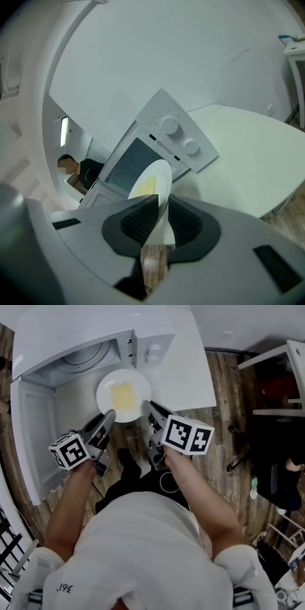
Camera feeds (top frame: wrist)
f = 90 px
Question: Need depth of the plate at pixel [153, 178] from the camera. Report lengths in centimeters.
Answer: roughly 15.2 cm

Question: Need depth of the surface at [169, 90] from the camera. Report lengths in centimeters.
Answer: roughly 50.4 cm

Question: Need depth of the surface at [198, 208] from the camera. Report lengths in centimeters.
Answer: roughly 6.6 cm

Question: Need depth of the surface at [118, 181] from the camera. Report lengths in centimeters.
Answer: roughly 46.0 cm

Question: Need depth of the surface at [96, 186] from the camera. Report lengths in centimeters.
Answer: roughly 36.2 cm

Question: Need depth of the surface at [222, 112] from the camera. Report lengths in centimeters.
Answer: roughly 35.5 cm

